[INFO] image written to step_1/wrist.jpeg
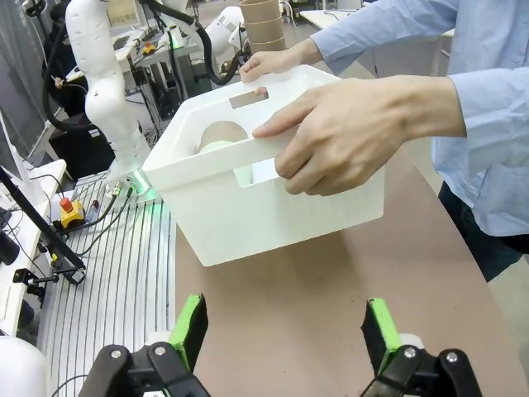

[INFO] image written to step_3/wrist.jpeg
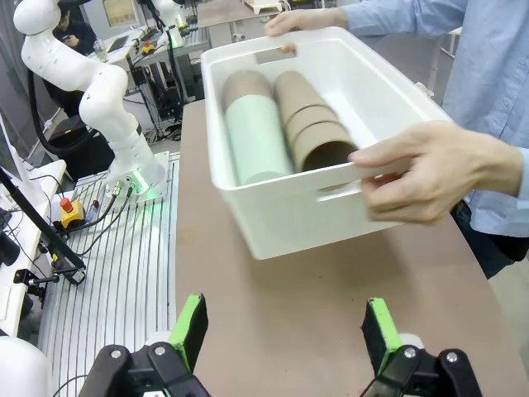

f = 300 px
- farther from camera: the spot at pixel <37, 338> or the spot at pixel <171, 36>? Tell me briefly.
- Looks like the spot at pixel <171, 36>.
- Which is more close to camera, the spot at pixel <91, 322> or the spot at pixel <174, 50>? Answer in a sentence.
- That would be the spot at pixel <91, 322>.
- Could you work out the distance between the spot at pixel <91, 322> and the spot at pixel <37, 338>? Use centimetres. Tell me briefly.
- Around 24.3cm.
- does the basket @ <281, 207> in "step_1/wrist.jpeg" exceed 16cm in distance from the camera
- Yes.
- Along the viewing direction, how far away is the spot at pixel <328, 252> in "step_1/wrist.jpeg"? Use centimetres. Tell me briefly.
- Depth: 56.2cm.
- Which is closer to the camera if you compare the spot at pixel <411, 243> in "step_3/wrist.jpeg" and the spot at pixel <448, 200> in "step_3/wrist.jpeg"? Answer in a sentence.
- The spot at pixel <448, 200> in "step_3/wrist.jpeg" sits closer.
